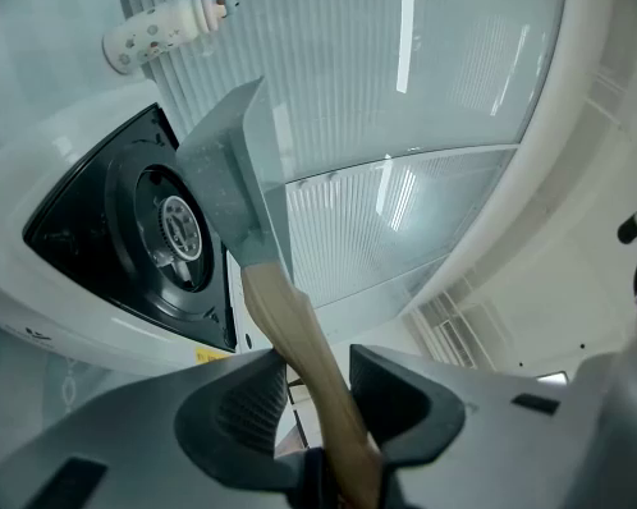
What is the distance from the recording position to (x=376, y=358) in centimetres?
8.8

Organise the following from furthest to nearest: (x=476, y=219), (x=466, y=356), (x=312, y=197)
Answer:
1. (x=466, y=356)
2. (x=476, y=219)
3. (x=312, y=197)

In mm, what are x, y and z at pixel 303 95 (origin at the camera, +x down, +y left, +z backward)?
(-379, 36, -380)

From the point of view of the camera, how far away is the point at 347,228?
835 mm

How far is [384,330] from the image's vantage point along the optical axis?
340.7 cm

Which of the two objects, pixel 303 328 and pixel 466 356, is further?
pixel 466 356

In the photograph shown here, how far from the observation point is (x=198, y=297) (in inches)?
6.46

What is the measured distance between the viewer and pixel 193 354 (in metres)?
0.13

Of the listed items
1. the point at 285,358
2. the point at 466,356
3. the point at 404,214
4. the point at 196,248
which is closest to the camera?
the point at 285,358

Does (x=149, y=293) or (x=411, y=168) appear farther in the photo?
(x=411, y=168)

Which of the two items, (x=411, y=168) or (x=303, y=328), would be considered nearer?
(x=303, y=328)

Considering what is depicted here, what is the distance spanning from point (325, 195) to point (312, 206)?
0.06 metres

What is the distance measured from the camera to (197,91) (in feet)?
0.97

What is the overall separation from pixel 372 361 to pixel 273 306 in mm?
58

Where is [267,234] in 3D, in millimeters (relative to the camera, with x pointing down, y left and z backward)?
(-11, 27, -102)

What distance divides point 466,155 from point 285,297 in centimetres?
106.1

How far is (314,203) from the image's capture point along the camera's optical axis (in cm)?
65.6

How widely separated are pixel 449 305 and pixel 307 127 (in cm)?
372.0

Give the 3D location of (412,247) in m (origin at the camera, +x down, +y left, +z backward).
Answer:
(-0.047, -0.646, -1.245)

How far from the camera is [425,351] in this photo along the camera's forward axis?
3.11 m

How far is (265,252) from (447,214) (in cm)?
131.8

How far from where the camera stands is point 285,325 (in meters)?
0.10

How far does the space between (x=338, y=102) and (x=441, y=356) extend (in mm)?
3630
